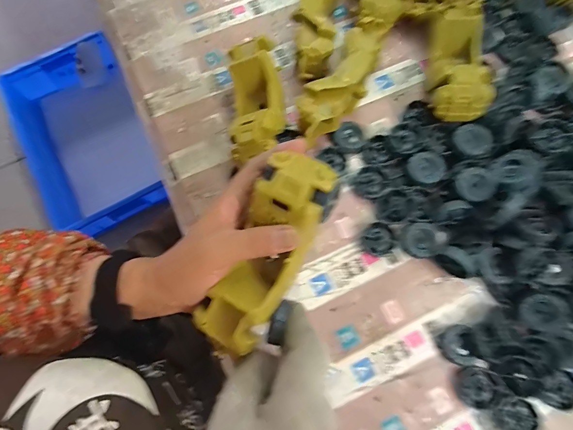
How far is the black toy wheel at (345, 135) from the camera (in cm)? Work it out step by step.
Opposite edges: (330, 137), (364, 137)
True size ≈ 4.1 cm
Apparent size = 364 - 330 = 34 px
Focal length ≈ 340 px
Distance = focal length · true size / apparent size = 340 · 4.1 / 34 = 41.0 cm
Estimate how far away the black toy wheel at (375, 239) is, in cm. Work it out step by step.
Opposite edges: (358, 239), (395, 239)
True size ≈ 4.1 cm
Apparent size = 395 - 358 = 37 px
Distance = focal length · true size / apparent size = 340 · 4.1 / 37 = 37.7 cm
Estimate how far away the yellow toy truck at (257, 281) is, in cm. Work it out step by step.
Opposite edges: (314, 157), (216, 348)
True size ≈ 17.2 cm
Apparent size = √((314 - 216)² + (348 - 157)²) = 215 px
Distance = focal length · true size / apparent size = 340 · 17.2 / 215 = 27.2 cm
